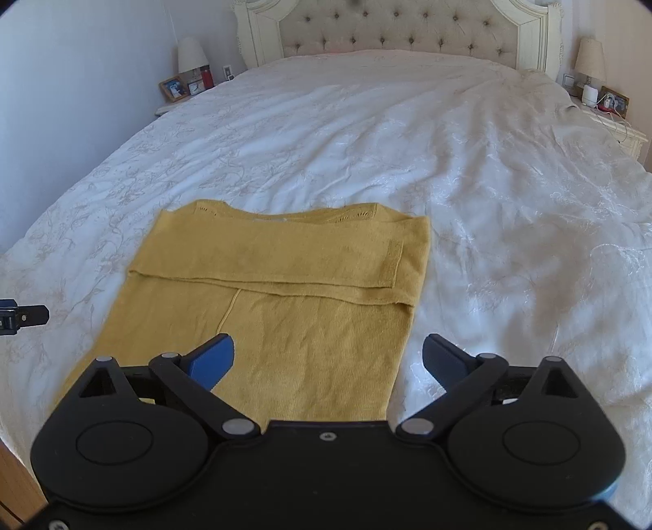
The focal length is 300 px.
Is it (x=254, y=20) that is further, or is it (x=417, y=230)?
(x=254, y=20)

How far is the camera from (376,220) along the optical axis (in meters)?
0.422

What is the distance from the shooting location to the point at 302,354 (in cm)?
30.2

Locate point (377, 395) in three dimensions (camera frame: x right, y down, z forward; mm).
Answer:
(44, 117, 259)

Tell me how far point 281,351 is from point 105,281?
1.155 feet

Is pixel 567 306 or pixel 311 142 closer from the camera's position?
pixel 567 306

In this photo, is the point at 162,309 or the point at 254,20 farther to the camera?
the point at 254,20

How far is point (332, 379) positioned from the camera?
27.8 cm

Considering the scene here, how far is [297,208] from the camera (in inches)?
18.83

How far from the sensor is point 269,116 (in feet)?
2.621

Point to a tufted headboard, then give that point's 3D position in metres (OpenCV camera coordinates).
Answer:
[390,29], at (0.331, -1.288, 1.246)

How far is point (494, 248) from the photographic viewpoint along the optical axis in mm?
365

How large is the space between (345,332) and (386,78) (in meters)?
1.010

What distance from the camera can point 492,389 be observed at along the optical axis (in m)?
0.070

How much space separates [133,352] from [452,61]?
4.935 ft

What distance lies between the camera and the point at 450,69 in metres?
0.998

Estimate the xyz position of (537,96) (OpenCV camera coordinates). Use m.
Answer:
(0.739, -0.606, 0.763)

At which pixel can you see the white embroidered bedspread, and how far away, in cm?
(469,162), 52.6 cm

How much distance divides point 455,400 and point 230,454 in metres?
0.053
